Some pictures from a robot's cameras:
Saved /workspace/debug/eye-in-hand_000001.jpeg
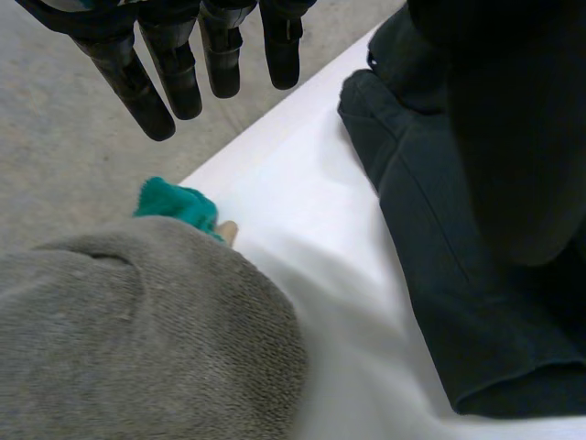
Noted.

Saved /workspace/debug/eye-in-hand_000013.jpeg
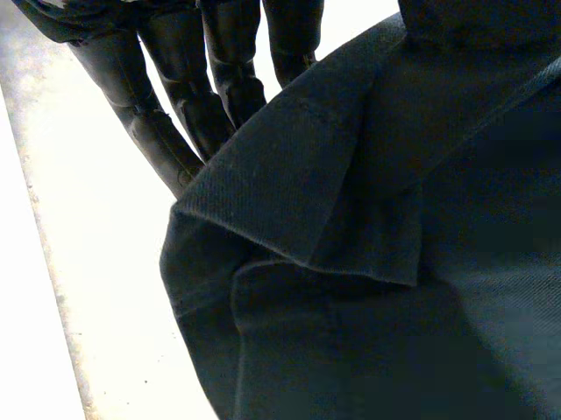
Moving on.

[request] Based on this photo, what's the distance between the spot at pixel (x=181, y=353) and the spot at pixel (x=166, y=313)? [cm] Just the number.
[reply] 8.3
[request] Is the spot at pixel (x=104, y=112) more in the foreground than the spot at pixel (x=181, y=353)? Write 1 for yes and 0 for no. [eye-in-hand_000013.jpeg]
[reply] 0
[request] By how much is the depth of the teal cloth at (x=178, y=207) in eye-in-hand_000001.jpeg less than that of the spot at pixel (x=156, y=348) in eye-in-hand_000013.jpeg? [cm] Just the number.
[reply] 29.5
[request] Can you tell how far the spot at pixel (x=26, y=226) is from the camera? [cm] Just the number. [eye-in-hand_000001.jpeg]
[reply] 51.3
